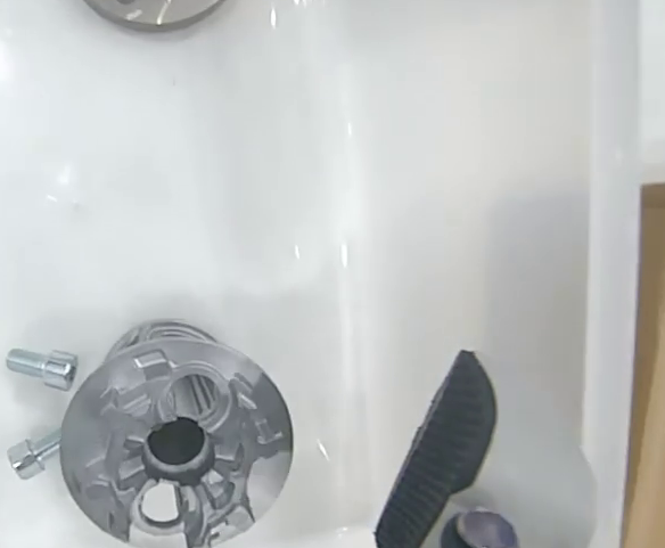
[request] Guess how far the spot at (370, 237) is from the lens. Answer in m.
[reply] It's 0.200 meters away.
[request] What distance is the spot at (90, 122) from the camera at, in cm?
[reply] Roughly 16.4 centimeters.
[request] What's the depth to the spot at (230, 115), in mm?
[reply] I'd estimate 179 millimeters.
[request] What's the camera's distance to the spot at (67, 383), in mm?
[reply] Roughly 169 millimeters.
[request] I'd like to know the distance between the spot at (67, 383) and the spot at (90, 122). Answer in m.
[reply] I get 0.086 meters.
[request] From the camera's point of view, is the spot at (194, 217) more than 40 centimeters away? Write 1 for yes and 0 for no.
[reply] 0
